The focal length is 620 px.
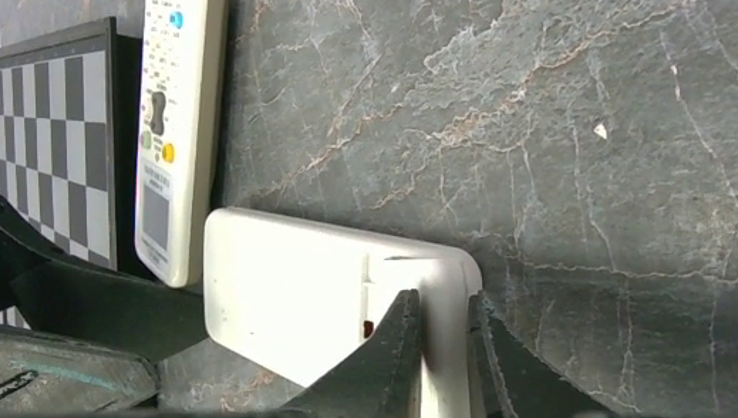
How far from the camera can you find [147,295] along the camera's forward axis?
10.93 inches

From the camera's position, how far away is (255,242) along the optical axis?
0.222 metres

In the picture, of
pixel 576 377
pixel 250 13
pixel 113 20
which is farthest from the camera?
pixel 113 20

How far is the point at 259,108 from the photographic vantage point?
0.254 meters

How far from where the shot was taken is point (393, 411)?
0.078 m

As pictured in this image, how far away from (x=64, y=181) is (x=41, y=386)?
8.83 inches

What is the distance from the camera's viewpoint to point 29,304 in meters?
0.281

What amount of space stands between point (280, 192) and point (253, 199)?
2.1 cm

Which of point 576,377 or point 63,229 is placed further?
point 63,229

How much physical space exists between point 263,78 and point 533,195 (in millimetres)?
138

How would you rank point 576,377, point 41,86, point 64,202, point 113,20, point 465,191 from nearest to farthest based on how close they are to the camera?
1. point 576,377
2. point 465,191
3. point 113,20
4. point 64,202
5. point 41,86

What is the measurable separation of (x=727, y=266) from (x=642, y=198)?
0.075 feet

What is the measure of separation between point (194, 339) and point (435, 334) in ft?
0.522

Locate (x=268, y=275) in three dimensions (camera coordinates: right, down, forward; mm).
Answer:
(-33, 23, 216)

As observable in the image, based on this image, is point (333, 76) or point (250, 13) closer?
point (333, 76)

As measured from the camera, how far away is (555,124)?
14.3cm

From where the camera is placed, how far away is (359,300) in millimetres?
177

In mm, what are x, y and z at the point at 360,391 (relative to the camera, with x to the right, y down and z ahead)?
(-1, 26, 86)

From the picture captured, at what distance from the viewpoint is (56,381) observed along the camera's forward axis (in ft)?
0.665

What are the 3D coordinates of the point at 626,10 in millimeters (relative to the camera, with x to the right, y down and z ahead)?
(56, -43, 128)

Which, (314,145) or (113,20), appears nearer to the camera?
(314,145)

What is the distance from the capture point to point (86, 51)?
35.4cm

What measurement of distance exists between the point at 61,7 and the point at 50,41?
0.246 feet
